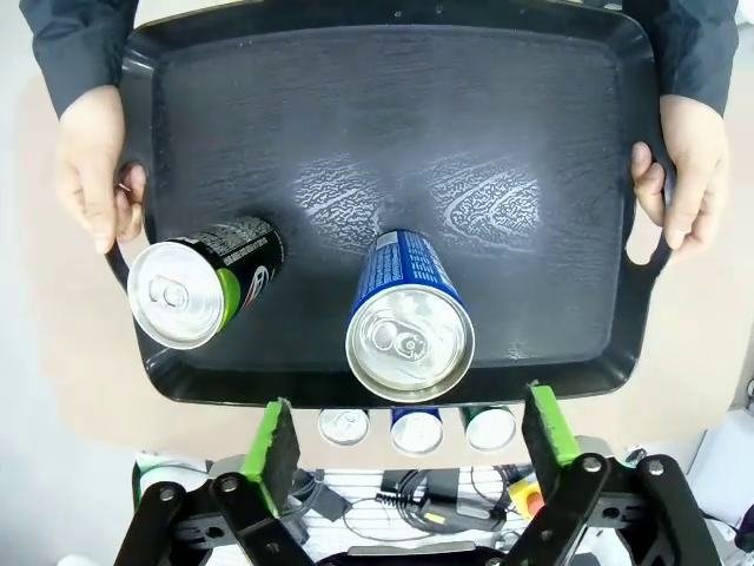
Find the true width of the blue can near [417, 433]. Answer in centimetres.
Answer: 5.0
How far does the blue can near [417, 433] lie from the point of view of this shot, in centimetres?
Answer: 39.4
